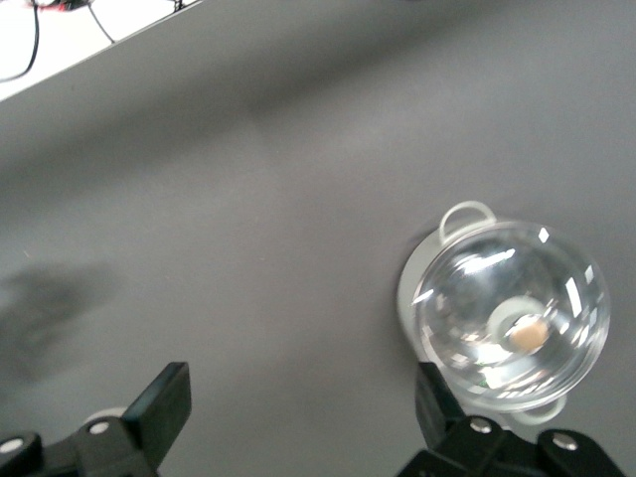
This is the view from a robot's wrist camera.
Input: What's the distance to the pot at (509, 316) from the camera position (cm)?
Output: Approximately 43.2 cm
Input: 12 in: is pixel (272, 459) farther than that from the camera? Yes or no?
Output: Yes
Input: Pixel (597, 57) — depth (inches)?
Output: Approximately 22.2 in
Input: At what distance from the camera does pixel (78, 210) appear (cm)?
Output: Approximately 63.2 cm
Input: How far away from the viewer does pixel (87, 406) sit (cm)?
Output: Approximately 66.5 cm
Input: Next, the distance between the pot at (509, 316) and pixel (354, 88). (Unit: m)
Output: Approximately 0.390 m
